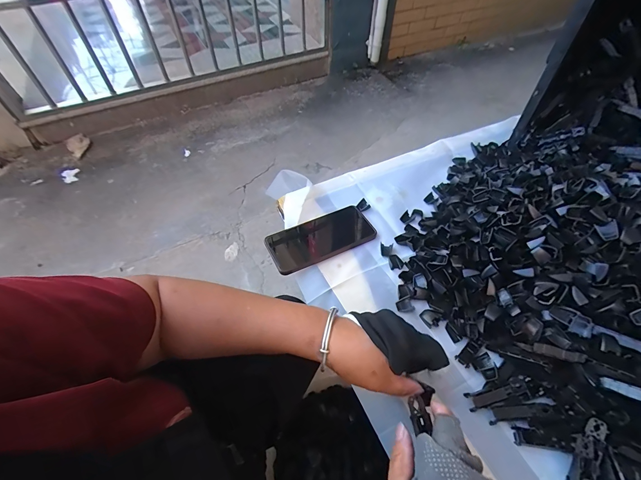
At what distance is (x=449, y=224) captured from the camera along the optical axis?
0.467 m

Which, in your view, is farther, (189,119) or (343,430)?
(189,119)

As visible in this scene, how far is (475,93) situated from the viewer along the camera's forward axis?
167.5 cm

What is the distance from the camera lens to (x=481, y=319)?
1.235 feet

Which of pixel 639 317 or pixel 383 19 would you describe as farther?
pixel 383 19

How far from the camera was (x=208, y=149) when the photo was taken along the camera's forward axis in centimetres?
140.7

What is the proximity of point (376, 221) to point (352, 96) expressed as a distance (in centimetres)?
132.4

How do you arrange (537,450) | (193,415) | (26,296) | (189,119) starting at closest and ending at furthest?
(26,296) < (193,415) < (537,450) < (189,119)

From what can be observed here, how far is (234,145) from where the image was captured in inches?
55.77

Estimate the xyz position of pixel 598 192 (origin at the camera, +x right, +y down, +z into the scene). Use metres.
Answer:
(0.328, -0.056, 0.366)

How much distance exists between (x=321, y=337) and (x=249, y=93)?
158.7cm

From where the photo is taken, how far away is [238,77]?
1526mm

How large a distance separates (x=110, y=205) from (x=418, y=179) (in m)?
1.144

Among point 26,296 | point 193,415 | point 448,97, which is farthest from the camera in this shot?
point 448,97

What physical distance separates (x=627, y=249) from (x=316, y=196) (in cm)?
42.3

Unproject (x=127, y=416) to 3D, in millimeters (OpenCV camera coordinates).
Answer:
(-136, 124, 218)

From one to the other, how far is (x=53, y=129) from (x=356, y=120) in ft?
4.380

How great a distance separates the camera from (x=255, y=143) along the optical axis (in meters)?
1.429

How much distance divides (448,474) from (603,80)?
2.223ft

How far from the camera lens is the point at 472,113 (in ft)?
5.254

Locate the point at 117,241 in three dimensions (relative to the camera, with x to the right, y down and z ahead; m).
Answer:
(-0.704, 0.004, 1.078)

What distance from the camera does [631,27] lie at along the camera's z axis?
54.9 centimetres

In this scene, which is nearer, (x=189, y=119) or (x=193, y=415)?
(x=193, y=415)
